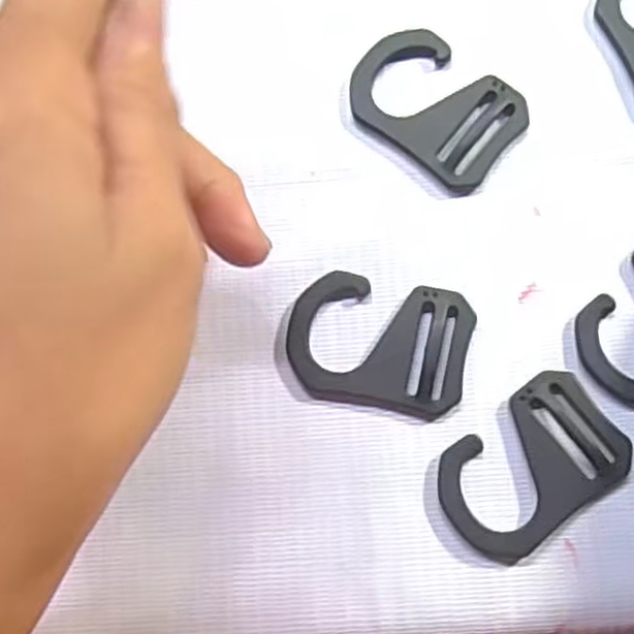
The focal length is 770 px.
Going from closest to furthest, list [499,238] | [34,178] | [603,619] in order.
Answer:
[34,178], [603,619], [499,238]

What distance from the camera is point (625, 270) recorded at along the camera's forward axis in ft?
0.686

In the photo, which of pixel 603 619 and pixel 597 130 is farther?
pixel 597 130

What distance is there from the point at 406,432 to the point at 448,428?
0.012 m

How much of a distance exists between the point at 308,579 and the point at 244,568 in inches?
0.69

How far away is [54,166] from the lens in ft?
0.443

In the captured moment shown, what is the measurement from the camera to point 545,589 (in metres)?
0.196

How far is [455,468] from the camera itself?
0.666 ft

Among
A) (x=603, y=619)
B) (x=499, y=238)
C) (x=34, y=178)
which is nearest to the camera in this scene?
(x=34, y=178)

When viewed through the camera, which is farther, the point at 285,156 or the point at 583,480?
the point at 285,156

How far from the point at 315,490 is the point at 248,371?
38 mm

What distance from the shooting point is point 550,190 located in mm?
217

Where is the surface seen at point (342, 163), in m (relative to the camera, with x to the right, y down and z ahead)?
(0.008, -0.044, 0.226)

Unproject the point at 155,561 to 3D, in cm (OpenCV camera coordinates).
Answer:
(-4.3, 6.6, 21.0)

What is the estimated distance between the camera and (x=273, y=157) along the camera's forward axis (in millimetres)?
228

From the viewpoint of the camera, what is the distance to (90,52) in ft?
0.496

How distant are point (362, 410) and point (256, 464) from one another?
33 millimetres

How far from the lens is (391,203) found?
22.2cm

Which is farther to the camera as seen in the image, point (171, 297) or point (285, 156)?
point (285, 156)

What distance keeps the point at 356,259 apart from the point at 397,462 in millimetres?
58

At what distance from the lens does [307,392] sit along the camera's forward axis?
21.4 centimetres

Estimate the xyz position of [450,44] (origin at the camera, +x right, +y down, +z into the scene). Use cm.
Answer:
(4.0, -8.0, 22.9)

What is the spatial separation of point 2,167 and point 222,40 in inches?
4.72
